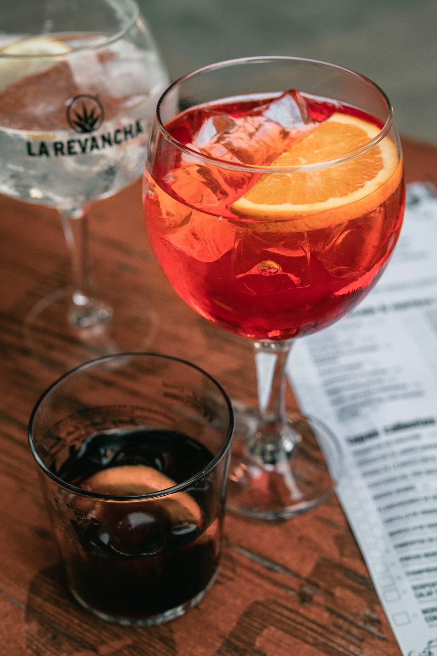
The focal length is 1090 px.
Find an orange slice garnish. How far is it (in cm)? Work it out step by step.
Position in the image: (325, 182)
Edge pixels: (240, 216), (396, 146)
Size in pixels = √((396 − 240)² + (216 − 146)²) = 171 px
Real size ≈ 6.7 cm
Distance = focal length × real size ÷ size in pixels = 1090 × 6.7 ÷ 171 = 42.7 cm
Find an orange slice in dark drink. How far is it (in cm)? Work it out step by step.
Position in the image: (144, 485)
Edge pixels: (94, 473), (199, 507)
Size in pixels = √((199 − 94)² + (507 − 473)²) = 110 px
Real size ≈ 4.5 cm
Distance = focal length × real size ÷ size in pixels = 1090 × 4.5 ÷ 110 = 44.6 cm
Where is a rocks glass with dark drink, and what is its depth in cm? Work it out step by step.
Position in the image: (135, 481)
Edge pixels: (129, 354), (143, 623)
Size in pixels = √((143 − 129)² + (623 − 354)²) = 269 px
Real size ≈ 11.2 cm
Distance = focal length × real size ÷ size in pixels = 1090 × 11.2 ÷ 269 = 45.4 cm
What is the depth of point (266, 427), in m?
0.547
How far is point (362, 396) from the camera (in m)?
0.569
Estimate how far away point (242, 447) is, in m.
0.555
